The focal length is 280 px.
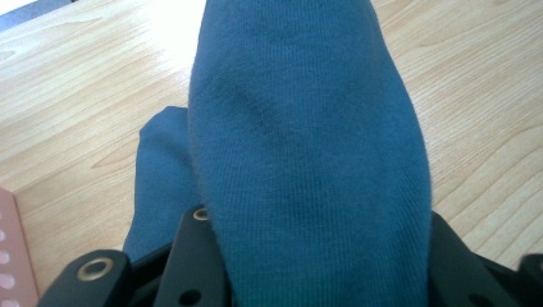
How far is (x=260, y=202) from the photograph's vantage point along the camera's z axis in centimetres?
6.2

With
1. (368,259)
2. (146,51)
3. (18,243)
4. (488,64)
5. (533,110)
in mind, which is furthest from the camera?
(146,51)

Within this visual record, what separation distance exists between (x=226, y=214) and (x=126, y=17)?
0.30 metres

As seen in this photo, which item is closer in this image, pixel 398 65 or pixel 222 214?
pixel 222 214

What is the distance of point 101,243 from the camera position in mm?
176

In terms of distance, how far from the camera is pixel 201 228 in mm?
76

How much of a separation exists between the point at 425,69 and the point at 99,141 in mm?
262

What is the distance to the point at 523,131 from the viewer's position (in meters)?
0.19

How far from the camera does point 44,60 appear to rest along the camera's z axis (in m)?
0.26

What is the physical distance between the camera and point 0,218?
0.17m

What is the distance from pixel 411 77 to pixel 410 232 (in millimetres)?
192

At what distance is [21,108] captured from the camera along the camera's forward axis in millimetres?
234

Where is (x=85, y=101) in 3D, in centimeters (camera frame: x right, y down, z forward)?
(-15.7, -4.4, 23.2)

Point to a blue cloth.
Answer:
(306, 154)

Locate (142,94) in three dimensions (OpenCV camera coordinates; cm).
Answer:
(-10.7, -5.0, 23.1)

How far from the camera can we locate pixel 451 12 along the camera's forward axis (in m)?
0.25

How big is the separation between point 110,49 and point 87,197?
148mm

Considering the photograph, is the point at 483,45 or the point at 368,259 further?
the point at 483,45
